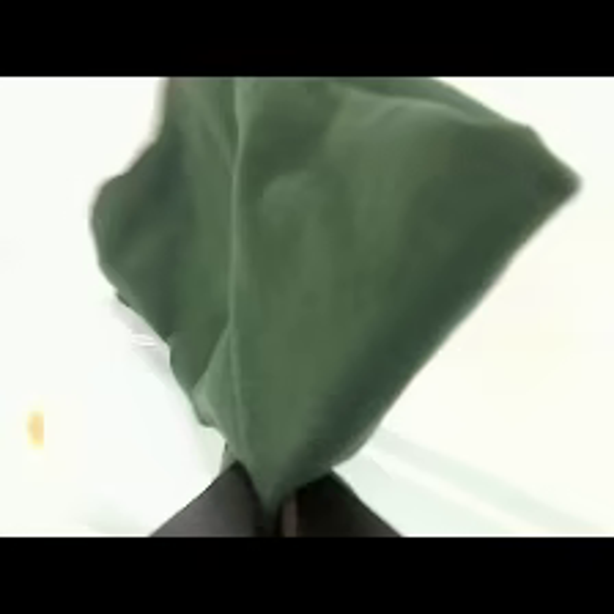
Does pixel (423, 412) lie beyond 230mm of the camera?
Yep.

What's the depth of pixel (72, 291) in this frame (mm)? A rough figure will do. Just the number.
481

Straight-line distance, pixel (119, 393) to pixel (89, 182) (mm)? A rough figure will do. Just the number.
155

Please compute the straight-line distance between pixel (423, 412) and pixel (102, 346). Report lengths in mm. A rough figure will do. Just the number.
250

